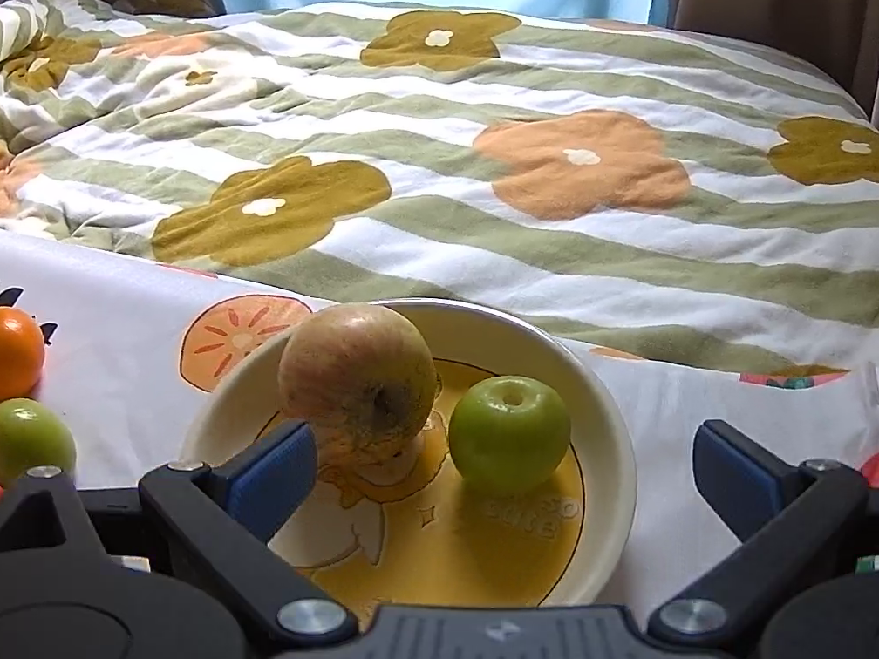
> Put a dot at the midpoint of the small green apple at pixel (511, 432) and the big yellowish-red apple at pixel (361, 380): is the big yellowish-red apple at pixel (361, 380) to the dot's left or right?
left
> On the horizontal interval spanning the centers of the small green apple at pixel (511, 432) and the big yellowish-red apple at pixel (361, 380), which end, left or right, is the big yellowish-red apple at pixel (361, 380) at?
left
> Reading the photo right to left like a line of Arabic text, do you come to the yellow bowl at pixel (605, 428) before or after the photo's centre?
before
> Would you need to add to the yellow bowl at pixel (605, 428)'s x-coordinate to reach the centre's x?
no
